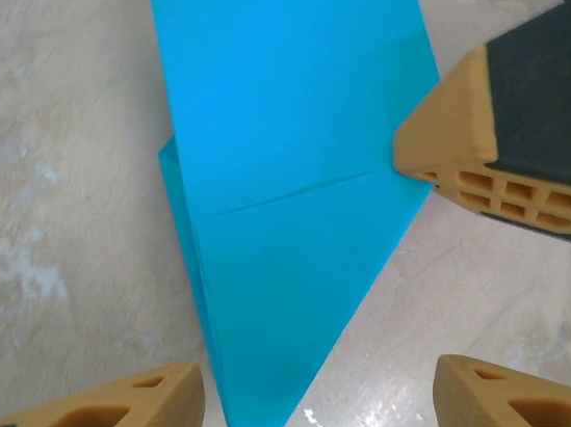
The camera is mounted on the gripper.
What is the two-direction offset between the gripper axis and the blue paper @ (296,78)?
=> left: 0.7 cm / up: 5.6 cm
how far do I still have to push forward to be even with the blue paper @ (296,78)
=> about 8.2 cm
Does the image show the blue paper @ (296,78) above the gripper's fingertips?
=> yes
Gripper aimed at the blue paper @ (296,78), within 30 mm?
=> no
